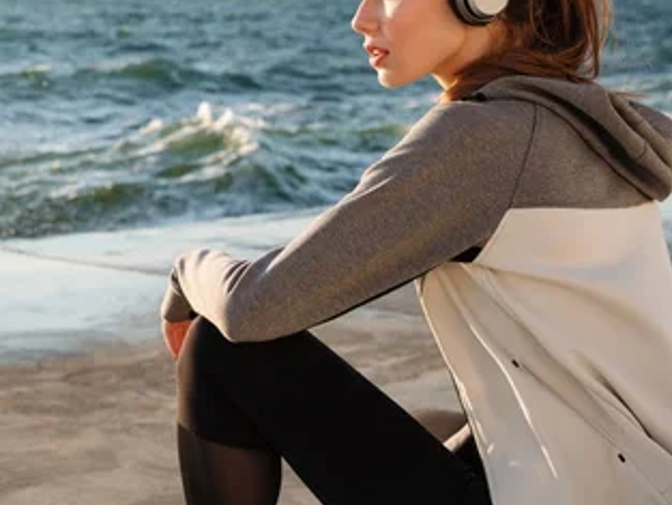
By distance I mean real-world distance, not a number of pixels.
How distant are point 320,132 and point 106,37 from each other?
26324 mm

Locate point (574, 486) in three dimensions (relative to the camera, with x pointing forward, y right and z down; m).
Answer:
(2.15, 0.30, 0.30)

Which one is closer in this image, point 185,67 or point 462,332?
point 462,332

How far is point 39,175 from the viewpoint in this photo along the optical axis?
13.4m

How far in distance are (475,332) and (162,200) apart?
1011 centimetres

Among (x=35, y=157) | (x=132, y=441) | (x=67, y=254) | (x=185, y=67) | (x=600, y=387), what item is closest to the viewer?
(x=600, y=387)

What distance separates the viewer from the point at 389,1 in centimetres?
234

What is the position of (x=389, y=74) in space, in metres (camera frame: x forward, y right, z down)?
(2.38, 0.08, -0.25)

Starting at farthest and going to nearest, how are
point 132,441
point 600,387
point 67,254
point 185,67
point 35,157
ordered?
point 185,67 > point 35,157 > point 67,254 > point 132,441 > point 600,387

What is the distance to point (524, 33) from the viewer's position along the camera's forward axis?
235 centimetres

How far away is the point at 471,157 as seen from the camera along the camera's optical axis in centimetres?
212

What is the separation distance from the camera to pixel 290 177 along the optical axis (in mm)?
13664

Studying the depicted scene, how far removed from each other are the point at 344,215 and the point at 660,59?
36.0 metres

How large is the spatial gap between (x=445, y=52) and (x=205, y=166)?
38.2 feet

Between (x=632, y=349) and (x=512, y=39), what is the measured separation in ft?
1.54

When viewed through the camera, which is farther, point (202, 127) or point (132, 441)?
point (202, 127)

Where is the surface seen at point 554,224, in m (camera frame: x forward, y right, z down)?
(2.17, 0.28, -0.04)

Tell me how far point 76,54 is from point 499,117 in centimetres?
3246

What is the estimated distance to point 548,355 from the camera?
2166 mm

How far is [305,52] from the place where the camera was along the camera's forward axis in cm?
3817

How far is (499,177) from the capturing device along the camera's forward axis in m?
2.13

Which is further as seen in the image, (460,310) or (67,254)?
(67,254)

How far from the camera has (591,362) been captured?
2167 millimetres
